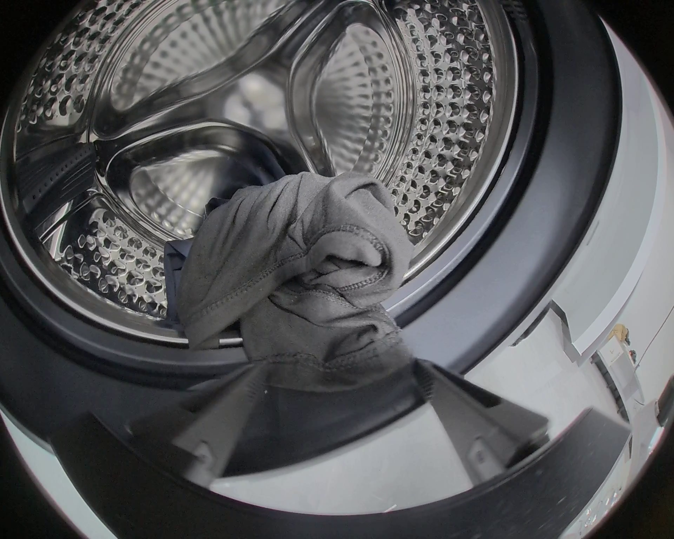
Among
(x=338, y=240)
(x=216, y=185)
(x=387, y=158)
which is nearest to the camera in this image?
(x=338, y=240)

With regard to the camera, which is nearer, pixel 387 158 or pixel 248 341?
pixel 248 341

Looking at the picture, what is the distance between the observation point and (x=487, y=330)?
79 mm

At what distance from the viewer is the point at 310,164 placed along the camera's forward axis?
9.70 inches

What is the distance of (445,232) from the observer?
12.1 centimetres

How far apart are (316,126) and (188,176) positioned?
0.632 ft

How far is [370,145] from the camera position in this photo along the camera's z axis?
0.283m

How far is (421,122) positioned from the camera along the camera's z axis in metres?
0.240

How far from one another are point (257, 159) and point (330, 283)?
22.9 cm

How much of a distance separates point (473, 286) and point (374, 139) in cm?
30.3

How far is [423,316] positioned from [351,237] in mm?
72

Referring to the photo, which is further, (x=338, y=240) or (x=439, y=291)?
(x=439, y=291)

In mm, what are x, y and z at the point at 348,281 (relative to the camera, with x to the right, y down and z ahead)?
(6, 6, 88)

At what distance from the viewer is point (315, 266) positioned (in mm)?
92

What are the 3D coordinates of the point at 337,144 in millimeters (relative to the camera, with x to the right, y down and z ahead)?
(2, -196, 250)

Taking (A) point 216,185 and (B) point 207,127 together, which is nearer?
(B) point 207,127

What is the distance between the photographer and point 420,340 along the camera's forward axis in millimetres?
98

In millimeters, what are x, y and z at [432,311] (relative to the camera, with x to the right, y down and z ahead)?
(61, 27, 106)

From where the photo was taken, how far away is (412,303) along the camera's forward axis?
0.377 feet

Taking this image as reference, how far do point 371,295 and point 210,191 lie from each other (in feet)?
0.906

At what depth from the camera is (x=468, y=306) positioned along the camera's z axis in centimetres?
9.4

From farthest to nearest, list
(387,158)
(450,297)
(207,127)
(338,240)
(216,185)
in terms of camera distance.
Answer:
1. (387,158)
2. (216,185)
3. (207,127)
4. (450,297)
5. (338,240)

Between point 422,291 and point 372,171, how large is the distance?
276 millimetres
